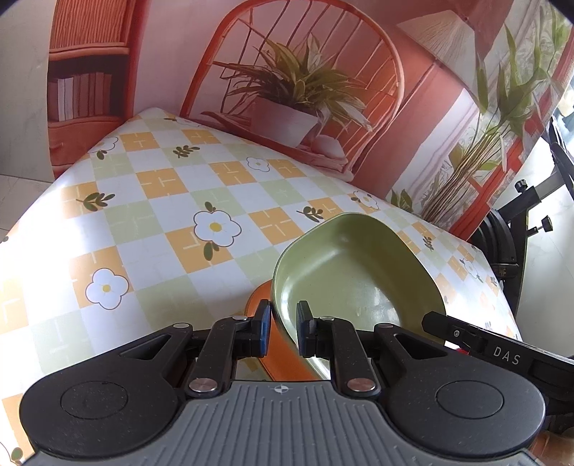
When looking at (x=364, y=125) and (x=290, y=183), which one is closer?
(x=290, y=183)

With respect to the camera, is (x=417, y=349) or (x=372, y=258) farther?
(x=372, y=258)

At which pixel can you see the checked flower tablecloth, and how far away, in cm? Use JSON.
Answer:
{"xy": [161, 215], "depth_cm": 27.8}

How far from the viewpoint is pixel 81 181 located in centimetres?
25.7

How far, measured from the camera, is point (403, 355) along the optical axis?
0.070 m

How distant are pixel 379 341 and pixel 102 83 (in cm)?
60.6

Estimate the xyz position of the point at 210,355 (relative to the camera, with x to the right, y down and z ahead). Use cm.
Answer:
(-2.1, 3.4, 7.3)

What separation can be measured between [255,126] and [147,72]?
0.256 metres

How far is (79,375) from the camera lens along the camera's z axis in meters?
0.052

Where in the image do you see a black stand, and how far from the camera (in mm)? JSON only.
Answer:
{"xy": [509, 244], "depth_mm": 664}

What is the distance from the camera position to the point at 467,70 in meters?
0.388

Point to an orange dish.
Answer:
[283, 358]

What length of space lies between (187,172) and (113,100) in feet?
1.011

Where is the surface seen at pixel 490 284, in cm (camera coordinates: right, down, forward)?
(50.6, 10.3, 50.1)

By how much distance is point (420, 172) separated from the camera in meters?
0.612

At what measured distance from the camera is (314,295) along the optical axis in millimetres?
183

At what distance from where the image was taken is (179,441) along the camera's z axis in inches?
1.55

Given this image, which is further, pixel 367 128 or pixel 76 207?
pixel 367 128

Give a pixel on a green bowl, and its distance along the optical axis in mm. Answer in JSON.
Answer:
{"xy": [352, 272], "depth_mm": 207}

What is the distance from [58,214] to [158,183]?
0.135m

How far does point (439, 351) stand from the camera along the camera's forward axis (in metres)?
0.070
